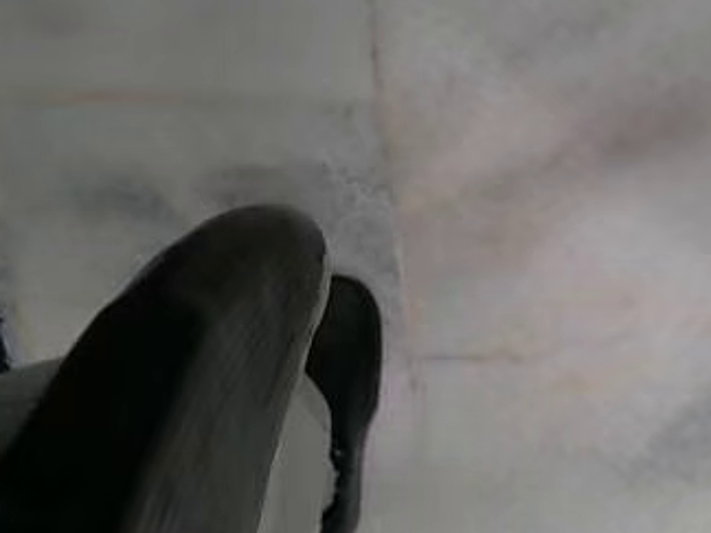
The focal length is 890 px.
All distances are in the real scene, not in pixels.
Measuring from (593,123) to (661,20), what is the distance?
91mm

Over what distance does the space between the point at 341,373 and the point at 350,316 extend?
0.152 feet

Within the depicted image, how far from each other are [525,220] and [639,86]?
0.13 meters

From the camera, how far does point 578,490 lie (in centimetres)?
63.7

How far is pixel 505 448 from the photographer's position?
642mm

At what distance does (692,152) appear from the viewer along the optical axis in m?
0.61

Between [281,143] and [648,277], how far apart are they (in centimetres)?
28.3

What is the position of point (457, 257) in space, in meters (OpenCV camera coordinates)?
(0.075, -0.007, 0.639)

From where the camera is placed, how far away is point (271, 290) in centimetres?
9.0

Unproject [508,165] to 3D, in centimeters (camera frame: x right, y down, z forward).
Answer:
(11.1, -7.3, 63.1)

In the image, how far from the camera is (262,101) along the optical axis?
0.65 meters

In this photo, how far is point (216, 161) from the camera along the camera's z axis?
0.66 m

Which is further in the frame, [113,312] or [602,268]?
[602,268]

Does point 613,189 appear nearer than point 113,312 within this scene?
No

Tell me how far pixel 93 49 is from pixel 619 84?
0.39 m

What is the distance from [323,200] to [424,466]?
0.675 ft

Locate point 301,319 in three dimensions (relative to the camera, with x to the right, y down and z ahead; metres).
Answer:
(-0.006, 0.006, 0.104)

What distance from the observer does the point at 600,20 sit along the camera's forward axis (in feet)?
2.03

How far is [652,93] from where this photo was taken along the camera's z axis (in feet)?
2.02

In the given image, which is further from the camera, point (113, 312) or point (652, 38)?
point (652, 38)

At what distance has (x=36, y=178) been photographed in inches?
26.65
